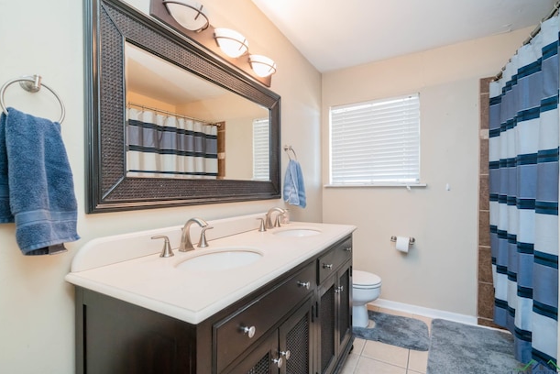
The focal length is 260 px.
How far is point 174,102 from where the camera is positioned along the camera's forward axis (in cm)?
121

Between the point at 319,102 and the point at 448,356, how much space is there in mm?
2327

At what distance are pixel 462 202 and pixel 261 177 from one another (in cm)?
169

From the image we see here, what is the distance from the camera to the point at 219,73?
1.45 m

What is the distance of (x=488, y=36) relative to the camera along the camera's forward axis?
6.87 ft

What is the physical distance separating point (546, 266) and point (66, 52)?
209 cm

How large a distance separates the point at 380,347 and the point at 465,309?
2.92ft

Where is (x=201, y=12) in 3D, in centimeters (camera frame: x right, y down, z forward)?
(-36, -80, 121)

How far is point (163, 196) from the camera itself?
1.13 meters

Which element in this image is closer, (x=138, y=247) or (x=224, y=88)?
(x=138, y=247)

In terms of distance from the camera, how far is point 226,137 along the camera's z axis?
1.50m

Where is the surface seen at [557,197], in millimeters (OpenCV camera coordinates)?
(1234, 47, 1180)

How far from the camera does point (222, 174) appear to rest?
1.47 metres

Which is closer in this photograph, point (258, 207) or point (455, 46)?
point (258, 207)

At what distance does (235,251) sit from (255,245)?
97 mm

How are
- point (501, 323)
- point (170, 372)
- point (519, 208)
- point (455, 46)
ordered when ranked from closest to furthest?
point (170, 372) → point (519, 208) → point (501, 323) → point (455, 46)

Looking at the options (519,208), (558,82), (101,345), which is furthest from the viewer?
(519,208)

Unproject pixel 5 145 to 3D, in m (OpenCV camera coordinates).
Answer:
(-0.73, -0.11, 0.70)

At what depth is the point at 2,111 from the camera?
2.35ft

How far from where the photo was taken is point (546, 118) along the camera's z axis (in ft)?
4.08

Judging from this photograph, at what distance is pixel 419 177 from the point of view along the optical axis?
2.34 metres

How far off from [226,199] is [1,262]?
0.91 m
